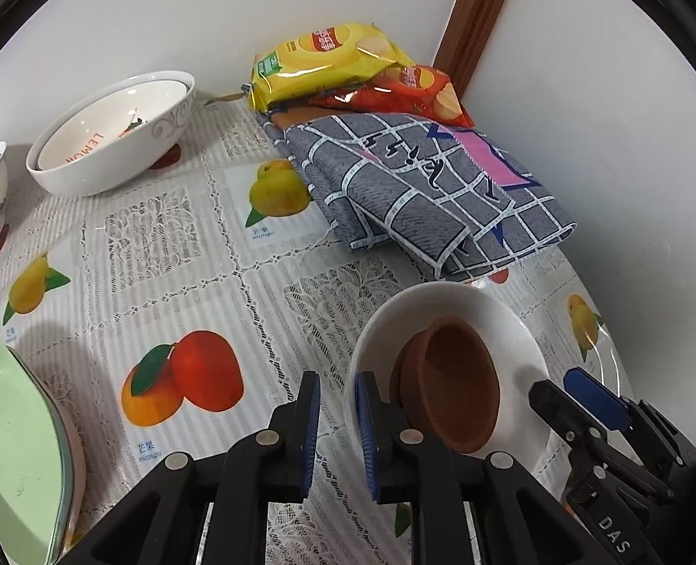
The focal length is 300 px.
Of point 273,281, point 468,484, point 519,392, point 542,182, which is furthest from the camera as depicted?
point 542,182

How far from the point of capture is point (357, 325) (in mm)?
195

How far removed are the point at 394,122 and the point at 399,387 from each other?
243mm

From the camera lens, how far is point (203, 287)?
0.184 metres

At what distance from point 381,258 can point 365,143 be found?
108mm

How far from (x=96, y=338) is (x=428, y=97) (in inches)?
15.99

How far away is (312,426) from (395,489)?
0.113ft

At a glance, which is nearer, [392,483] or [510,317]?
[392,483]

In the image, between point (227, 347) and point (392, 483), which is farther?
point (227, 347)

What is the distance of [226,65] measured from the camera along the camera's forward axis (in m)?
0.298

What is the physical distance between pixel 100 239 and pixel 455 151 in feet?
1.112

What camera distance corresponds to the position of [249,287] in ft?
0.631

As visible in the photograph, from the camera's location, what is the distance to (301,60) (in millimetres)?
258

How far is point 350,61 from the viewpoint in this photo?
25.7 centimetres

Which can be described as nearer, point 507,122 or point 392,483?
point 392,483

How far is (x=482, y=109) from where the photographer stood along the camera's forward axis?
443 millimetres

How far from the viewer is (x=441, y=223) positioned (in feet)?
0.552

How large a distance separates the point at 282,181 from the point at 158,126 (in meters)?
0.122

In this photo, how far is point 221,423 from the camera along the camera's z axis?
0.145m

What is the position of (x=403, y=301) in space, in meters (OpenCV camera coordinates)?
(0.027, 0.009, 0.144)

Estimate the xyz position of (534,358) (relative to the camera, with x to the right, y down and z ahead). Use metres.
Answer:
(0.111, 0.042, 0.147)

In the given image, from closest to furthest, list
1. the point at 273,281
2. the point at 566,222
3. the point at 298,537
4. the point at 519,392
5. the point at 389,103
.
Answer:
the point at 298,537 < the point at 519,392 < the point at 273,281 < the point at 566,222 < the point at 389,103

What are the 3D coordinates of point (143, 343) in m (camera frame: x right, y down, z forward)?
(-0.131, 0.037, 0.155)
